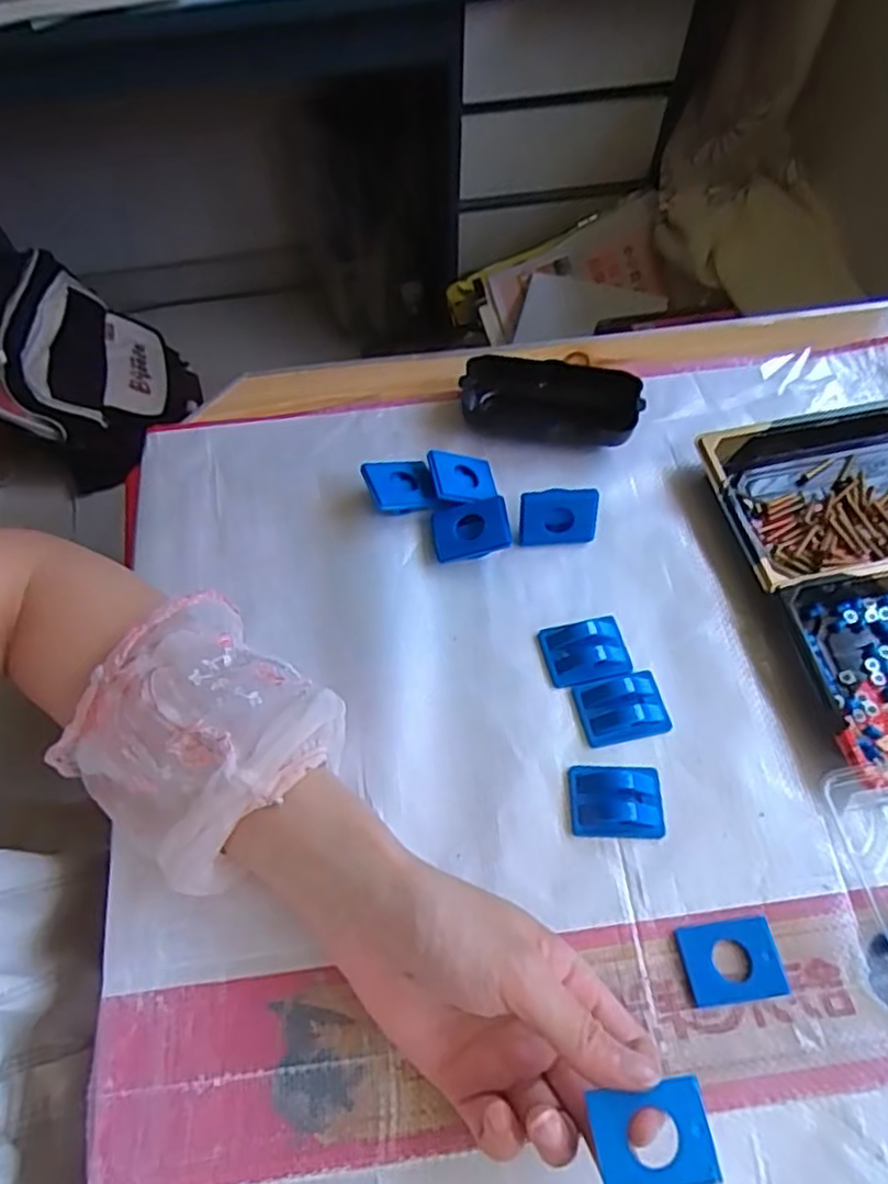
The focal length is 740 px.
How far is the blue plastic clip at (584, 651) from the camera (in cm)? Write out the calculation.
Endpoints: (543, 661), (624, 642)
Actual size ≈ 4.4 cm
Size in pixels = √((624 − 543)² + (661 − 642)²) = 83 px
Distance from the camera = focal length × actual size ÷ size in pixels = 740 × 4.4 ÷ 83 = 39.2 cm
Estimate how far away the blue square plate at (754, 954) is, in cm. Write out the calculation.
Endpoints: (682, 968), (778, 950)
Actual size ≈ 4.4 cm
Size in pixels = √((778 − 682)² + (968 − 950)²) = 98 px
Distance from the camera = focal length × actual size ÷ size in pixels = 740 × 4.4 ÷ 98 = 33.2 cm
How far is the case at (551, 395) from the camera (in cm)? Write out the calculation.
Endpoints: (459, 390), (644, 408)
Actual size ≈ 11.8 cm
Size in pixels = √((644 − 459)² + (408 − 390)²) = 186 px
Distance from the camera = focal length × actual size ÷ size in pixels = 740 × 11.8 ÷ 186 = 46.9 cm
